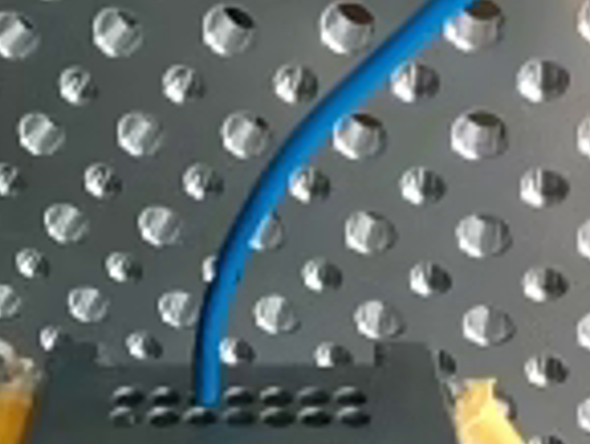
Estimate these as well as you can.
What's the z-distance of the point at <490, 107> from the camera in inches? roughly 8.0 inches
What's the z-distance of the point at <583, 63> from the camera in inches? roughly 7.6 inches
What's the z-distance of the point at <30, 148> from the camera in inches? roughly 9.0 inches
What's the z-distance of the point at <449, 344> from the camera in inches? roughly 9.1 inches
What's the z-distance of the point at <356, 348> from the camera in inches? roughly 9.4 inches
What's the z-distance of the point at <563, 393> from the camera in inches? roughly 9.1 inches
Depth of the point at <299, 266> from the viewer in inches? roughly 9.0 inches
